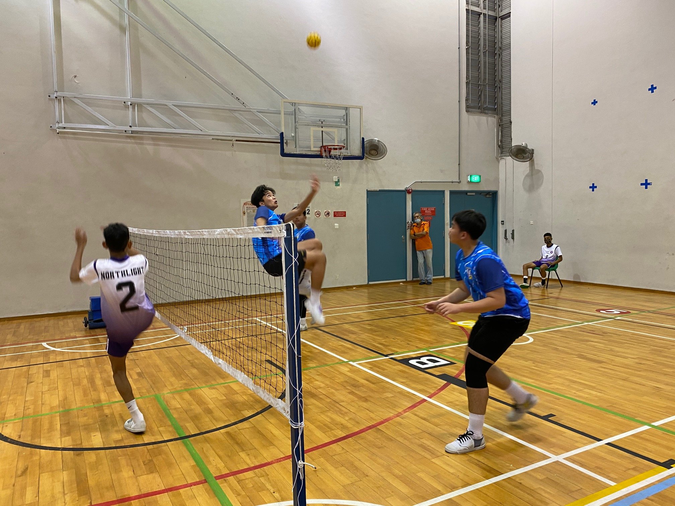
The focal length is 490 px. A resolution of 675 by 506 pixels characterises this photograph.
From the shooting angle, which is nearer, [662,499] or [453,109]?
[662,499]

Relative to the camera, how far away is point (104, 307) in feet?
12.7

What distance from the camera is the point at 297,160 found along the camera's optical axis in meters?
11.9

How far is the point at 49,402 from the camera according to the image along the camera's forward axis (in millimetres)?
4914

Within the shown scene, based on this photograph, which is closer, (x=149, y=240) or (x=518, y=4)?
(x=149, y=240)

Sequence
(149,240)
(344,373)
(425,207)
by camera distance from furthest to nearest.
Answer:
(425,207)
(149,240)
(344,373)

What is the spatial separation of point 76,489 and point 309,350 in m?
3.70

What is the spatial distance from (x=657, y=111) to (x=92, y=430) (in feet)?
41.0

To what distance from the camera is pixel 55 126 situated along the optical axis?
9477 mm

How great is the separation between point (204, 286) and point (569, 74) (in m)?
10.8

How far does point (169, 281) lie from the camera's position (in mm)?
10625

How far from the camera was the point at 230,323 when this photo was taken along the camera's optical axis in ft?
28.0

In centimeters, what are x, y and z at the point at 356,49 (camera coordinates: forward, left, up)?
(1248, -48, 522)

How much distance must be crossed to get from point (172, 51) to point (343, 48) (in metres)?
4.21

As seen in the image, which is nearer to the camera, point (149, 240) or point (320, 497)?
point (320, 497)

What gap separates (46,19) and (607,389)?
36.7 ft

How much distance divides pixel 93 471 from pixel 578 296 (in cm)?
1027

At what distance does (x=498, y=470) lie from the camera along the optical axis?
3.36 m

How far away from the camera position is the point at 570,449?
11.9 feet

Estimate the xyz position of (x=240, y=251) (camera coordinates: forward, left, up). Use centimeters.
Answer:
(1114, 222, 4)

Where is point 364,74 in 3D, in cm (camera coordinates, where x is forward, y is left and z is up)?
(1260, -70, 462)

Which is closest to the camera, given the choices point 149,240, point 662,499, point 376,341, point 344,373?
point 662,499

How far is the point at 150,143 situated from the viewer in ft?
34.0
